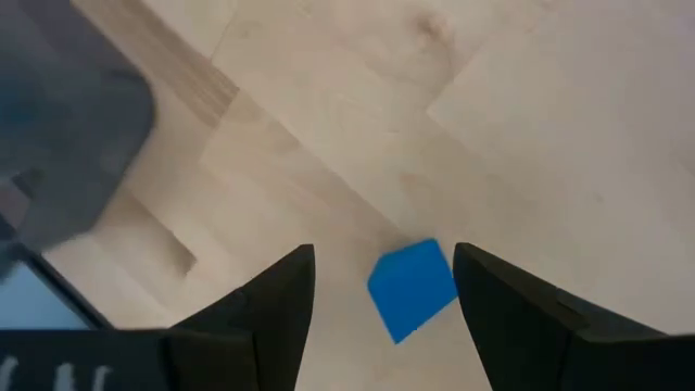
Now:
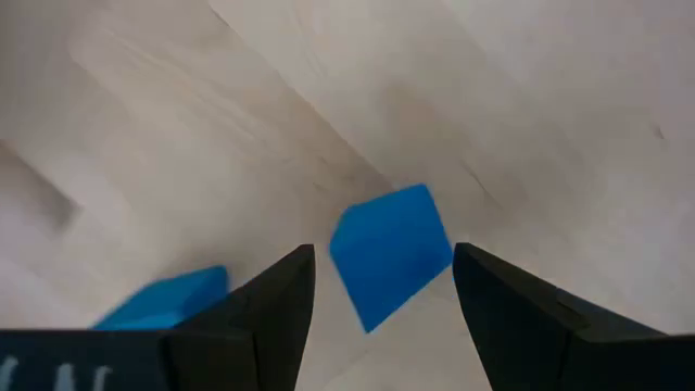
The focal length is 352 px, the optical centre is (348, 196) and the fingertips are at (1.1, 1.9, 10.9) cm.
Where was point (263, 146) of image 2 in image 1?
[318, 214]
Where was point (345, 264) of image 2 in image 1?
[379, 295]
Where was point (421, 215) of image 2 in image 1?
[433, 260]
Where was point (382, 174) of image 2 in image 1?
[404, 231]
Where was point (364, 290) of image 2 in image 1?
[393, 313]
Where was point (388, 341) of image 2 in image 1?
[412, 352]
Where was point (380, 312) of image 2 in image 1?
[405, 329]
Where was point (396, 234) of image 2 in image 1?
[414, 273]
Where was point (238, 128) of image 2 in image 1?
[301, 202]
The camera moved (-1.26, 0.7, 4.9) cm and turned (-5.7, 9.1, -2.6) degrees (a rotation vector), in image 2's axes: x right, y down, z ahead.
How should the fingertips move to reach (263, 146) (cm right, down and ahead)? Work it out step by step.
In image 1: (318, 214)
Lens distortion: small
With the camera's turn undone = (318, 214) rotated by (5.7, -9.1, 2.6) degrees = (260, 176)
Parallax in y = 176 - 146 = 30 px
Pixels from centre = 176 - 196 = -20 px
Depth = (focal length · move down - pixels from centre · move ahead) / parallax = (352 · 0.7 - (-20) · 4.9) / 30 = (246.4 - (-98)) / 30 = 344.4 / 30 = 11.5 cm
Right of the camera = (x - centre x) · depth / focal length = (263 - 348) · 11.5 / 352 = -2.8 cm
Down from the camera = (y - centre y) · depth / focal length = (146 - 196) · 11.5 / 352 = -1.6 cm
From the fingertips = (right, down, depth) - fingertips = (-2.8, -1.6, 11.5) - (1.1, 1.9, 10.9) = (-3.9, -3.5, 0.6) cm
Would the fingertips close on that exact spot? no
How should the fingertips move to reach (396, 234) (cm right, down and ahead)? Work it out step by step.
In image 1: (414, 273)
Lens distortion: small
With the camera's turn undone = (414, 273) rotated by (5.7, -9.1, 2.6) degrees = (354, 238)
Parallax in x = 354 - 396 = -42 px
Pixels from centre = 354 - 348 = 6 px
Depth = (focal length · move right - pixels from centre · move ahead) / parallax = (352 · (-1.26) - 6 · 4.9) / (-42) = (-443.52 - 29.4) / (-42) = -472.92 / (-42) = 11.3 cm
Right of the camera = (x - centre x) · depth / focal length = (396 - 348) · 11.3 / 352 = 1.5 cm
Down from the camera = (y - centre y) · depth / focal length = (234 - 196) · 11.3 / 352 = 1.2 cm
From the fingertips = (right, down, depth) - fingertips = (1.5, 1.2, 11.3) - (1.1, 1.9, 10.9) = (0.4, -0.7, 0.4) cm
Would the fingertips close on that exact spot? maybe
